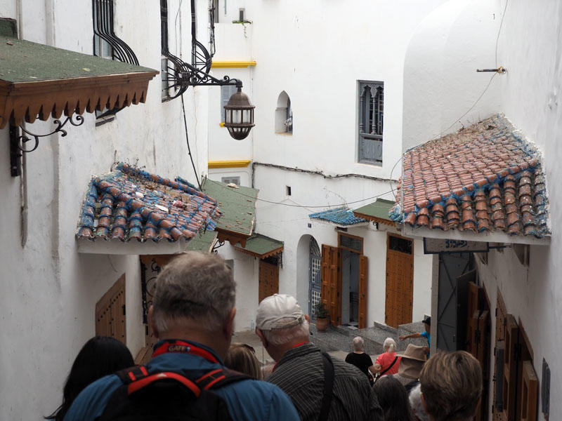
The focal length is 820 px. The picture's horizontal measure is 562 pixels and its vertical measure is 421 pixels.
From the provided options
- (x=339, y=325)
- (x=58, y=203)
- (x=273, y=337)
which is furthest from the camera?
(x=339, y=325)

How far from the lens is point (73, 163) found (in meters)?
6.71

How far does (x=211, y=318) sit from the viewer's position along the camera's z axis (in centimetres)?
254

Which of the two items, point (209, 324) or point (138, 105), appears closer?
point (209, 324)

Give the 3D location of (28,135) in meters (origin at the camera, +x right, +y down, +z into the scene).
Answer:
(-1.70, -0.50, 5.54)

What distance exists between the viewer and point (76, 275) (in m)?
6.85

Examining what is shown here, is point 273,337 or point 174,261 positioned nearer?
point 174,261

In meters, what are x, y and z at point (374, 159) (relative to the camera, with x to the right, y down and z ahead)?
(2.23, -1.21, 19.55)

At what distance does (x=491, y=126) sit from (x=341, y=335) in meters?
11.2

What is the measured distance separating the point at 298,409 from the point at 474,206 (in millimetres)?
3261

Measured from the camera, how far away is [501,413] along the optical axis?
767cm

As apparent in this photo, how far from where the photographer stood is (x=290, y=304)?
12.2 feet

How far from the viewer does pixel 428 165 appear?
8.43 metres

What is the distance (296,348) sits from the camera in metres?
3.67

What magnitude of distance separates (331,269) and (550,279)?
14.8 m

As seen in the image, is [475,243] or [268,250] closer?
[475,243]

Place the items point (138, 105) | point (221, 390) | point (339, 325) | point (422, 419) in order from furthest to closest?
point (339, 325)
point (138, 105)
point (422, 419)
point (221, 390)

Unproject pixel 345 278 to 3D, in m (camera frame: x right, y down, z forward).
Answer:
(1.60, 1.69, 20.47)

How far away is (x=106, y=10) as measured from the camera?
323 inches

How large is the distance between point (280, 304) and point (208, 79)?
28.1ft

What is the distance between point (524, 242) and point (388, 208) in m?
12.1

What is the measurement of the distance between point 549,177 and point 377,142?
1355 centimetres

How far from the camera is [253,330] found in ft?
74.2
